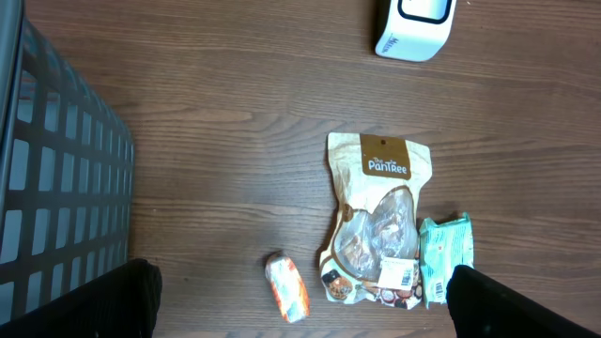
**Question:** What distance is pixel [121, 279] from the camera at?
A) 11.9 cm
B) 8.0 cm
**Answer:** B

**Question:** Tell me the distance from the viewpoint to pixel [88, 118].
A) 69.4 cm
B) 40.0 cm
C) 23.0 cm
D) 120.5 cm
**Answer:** C

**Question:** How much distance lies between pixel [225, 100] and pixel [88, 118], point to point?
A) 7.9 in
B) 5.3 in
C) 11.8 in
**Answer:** A

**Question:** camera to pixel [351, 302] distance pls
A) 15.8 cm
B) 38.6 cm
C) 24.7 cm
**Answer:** B

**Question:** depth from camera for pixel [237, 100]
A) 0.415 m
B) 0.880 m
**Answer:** A

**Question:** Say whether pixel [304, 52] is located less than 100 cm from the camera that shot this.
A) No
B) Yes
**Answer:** B

